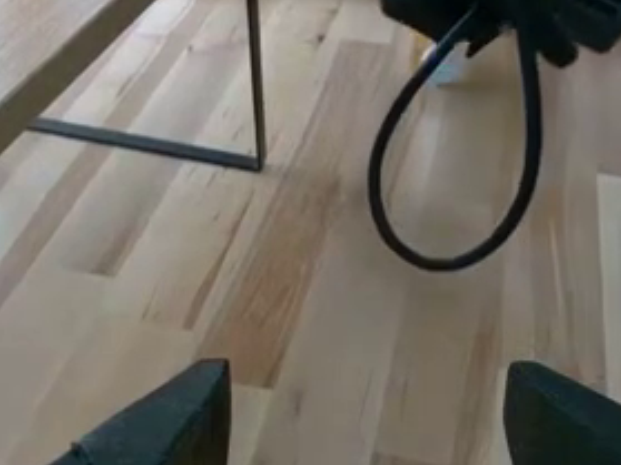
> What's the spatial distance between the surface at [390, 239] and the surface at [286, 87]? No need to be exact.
15 cm.
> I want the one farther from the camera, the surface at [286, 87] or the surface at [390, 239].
The surface at [286, 87].
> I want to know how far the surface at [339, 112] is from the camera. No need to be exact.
44 cm.
